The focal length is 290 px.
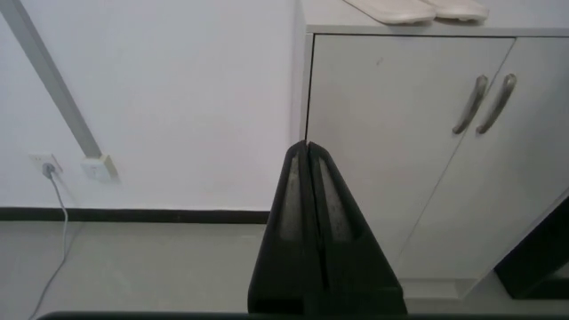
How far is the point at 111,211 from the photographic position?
0.970 m

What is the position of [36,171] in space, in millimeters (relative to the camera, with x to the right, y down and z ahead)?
(-748, 23, 864)

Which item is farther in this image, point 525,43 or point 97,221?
point 97,221

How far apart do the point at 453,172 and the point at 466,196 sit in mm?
80

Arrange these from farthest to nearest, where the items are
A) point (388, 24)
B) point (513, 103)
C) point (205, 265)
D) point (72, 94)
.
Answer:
point (205, 265)
point (72, 94)
point (513, 103)
point (388, 24)

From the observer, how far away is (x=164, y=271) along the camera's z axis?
2.965 feet

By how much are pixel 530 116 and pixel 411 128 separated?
0.190 m

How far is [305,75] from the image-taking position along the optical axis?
0.373 metres

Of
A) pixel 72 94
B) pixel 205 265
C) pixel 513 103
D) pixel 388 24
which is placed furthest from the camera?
pixel 205 265

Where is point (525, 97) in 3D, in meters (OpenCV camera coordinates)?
(0.365, -0.099, 0.418)

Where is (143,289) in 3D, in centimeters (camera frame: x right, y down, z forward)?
(-42.0, 38.4, 86.6)

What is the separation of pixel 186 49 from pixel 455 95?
0.547 meters

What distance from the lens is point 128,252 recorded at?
0.940m

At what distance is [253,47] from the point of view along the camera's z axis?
63.7cm

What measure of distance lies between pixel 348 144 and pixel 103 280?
2.873 feet

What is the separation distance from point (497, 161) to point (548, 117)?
0.316 ft

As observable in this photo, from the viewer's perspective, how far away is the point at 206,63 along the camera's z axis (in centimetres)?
66.3

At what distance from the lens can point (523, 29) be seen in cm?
35.7

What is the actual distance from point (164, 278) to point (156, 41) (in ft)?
2.259

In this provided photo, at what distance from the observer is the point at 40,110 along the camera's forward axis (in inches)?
28.81

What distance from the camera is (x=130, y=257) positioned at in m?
0.929

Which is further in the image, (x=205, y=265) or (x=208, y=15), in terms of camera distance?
(x=205, y=265)

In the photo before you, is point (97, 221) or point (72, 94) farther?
point (97, 221)
